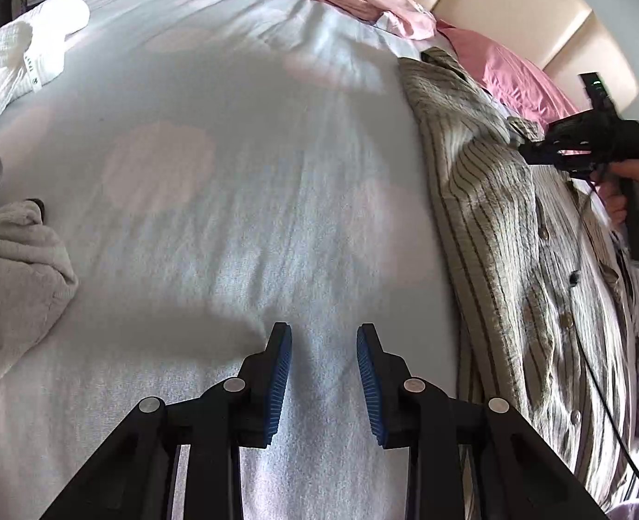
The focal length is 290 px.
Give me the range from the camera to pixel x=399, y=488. Estimated at 0.105 m.
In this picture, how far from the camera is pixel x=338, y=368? Around 0.125 m.
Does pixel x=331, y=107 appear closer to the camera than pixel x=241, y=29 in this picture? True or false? true
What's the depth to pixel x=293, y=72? 0.221 m, roughly.
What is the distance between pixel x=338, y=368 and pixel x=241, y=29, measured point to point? About 0.347 m, straight-line.
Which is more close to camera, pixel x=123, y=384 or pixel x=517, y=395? Pixel x=123, y=384 is nearer the lens.
